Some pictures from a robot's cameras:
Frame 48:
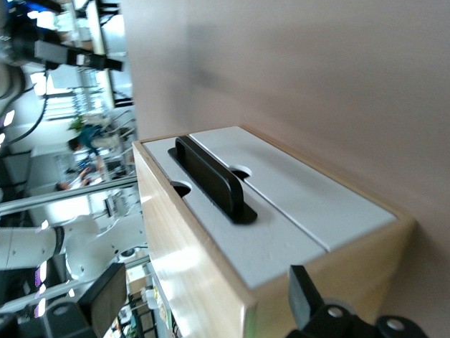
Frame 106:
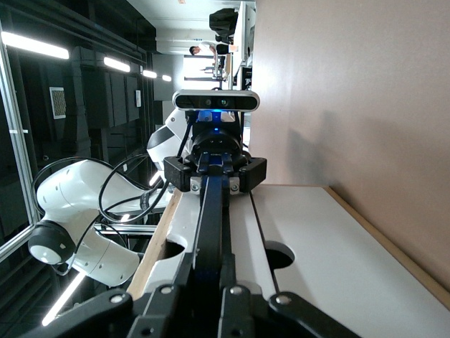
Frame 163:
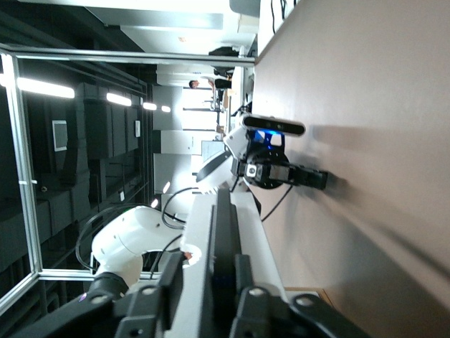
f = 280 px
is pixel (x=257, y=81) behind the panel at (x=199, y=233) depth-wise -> Yep
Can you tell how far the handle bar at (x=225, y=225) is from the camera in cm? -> ~19.2 cm
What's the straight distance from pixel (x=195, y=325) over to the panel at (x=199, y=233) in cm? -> ~8.3 cm
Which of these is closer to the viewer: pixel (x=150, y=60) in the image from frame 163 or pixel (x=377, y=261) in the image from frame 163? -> Pixel (x=377, y=261) in the image from frame 163
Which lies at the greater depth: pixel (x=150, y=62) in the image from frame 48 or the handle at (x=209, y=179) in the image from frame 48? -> Pixel (x=150, y=62) in the image from frame 48
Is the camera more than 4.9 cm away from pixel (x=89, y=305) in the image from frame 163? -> Yep
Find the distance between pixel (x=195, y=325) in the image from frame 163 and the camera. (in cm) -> ~12.9 cm
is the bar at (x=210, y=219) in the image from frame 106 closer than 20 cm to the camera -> Yep
